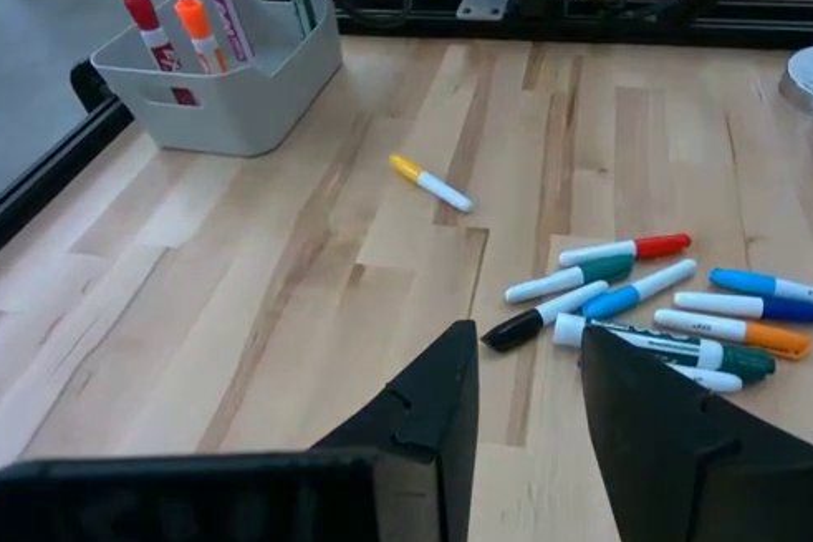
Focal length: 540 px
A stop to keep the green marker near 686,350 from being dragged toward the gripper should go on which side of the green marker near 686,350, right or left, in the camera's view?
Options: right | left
left
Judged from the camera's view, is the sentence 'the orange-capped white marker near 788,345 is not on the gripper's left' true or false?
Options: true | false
true
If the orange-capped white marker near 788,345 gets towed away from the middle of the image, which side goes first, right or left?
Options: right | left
right
